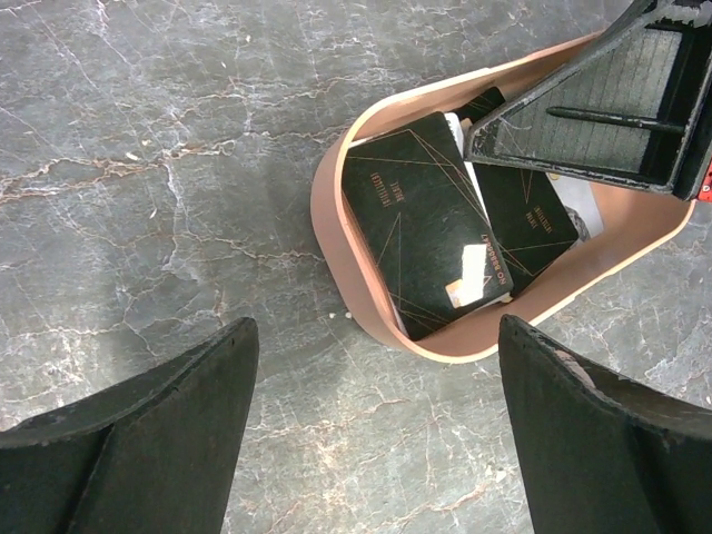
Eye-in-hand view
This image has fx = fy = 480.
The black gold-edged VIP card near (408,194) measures 53 mm across.
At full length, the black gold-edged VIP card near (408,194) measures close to 84 mm.
